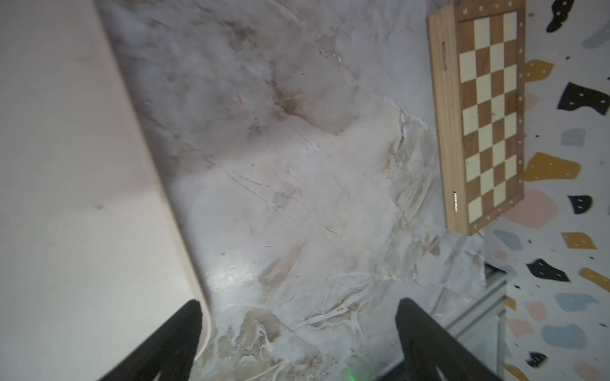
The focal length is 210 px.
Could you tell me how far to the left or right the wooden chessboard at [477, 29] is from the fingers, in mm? Something like 176 mm to the right.
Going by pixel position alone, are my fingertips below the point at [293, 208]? Yes.
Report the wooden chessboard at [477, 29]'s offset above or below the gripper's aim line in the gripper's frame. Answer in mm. Move 126 mm up.
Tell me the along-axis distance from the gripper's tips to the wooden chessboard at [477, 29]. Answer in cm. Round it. The wooden chessboard at [477, 29]: 20 cm.
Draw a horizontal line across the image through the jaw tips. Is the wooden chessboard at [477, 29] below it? No.
